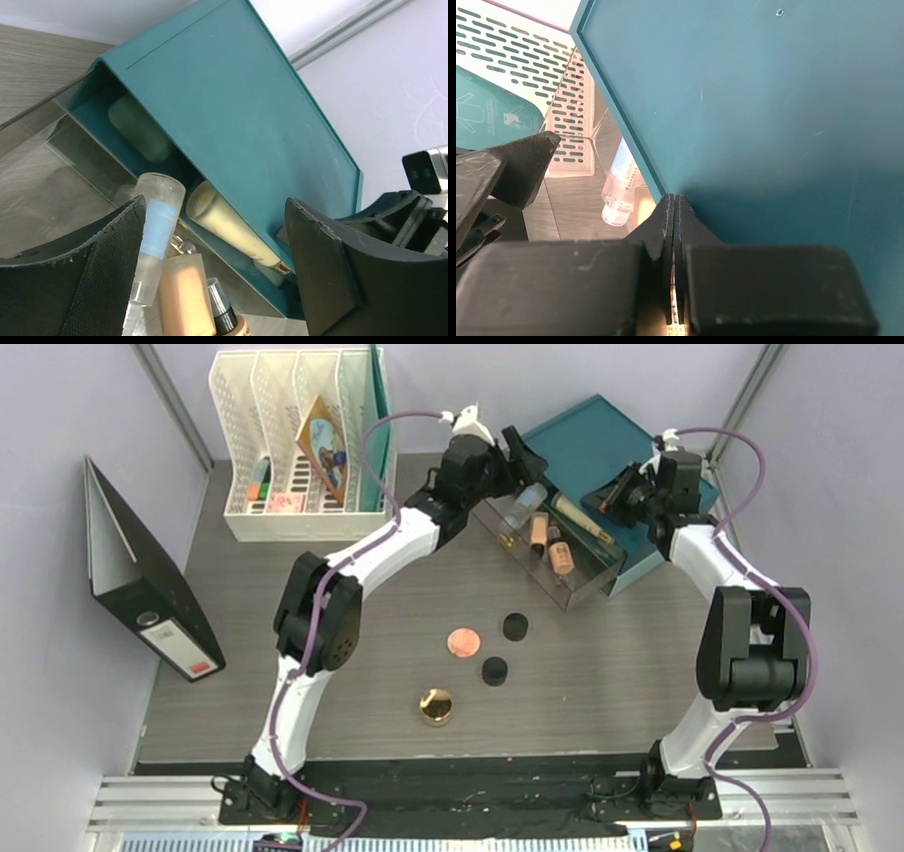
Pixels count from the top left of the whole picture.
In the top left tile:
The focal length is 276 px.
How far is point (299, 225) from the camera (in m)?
0.125
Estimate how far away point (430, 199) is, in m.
0.242
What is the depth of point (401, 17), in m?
0.480
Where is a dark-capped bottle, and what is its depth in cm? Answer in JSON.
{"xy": [224, 308], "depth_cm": 23.4}
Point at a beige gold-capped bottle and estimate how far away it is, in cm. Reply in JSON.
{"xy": [234, 230], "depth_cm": 25.7}
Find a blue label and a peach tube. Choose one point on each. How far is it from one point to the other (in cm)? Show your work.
Blue label: pixel (158, 224), depth ≈ 19.5 cm
Peach tube: pixel (184, 295), depth ≈ 21.2 cm
Difference in the image plane ≈ 6.0 cm
Depth difference = 21.2 − 19.5 = 1.7 cm
Distance = √(difference in the image plane² + depth difference²) = √(6.0² + 1.7²) = 6.2 cm
